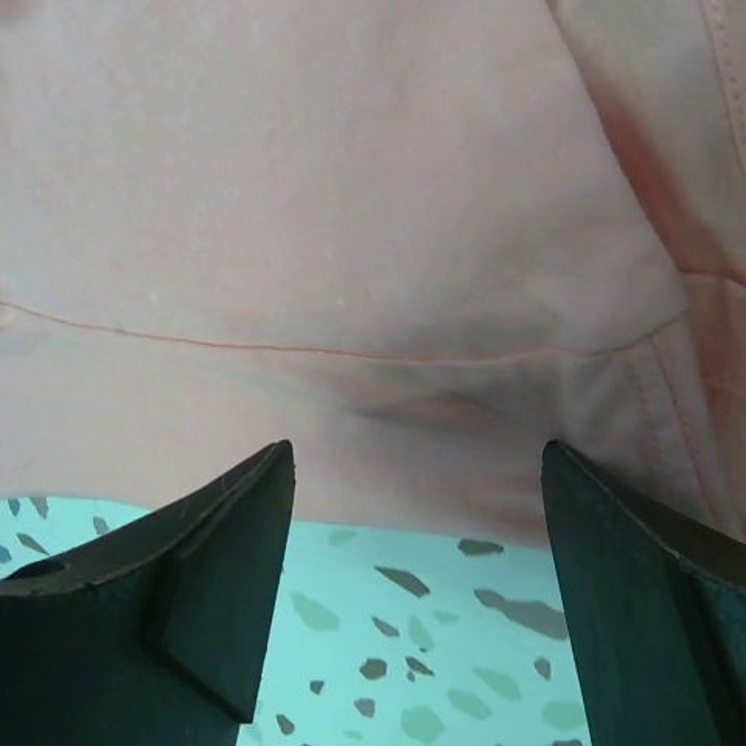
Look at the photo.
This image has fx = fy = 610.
Query: Give the depth of the pink cloth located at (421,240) relative to the camera. Give it in cm. Number only.
Result: 14.0
Query: How far should the hand move laterally to line up with the pink cloth? Give it in cm. Number only. Positive means right.
Result: 0.1
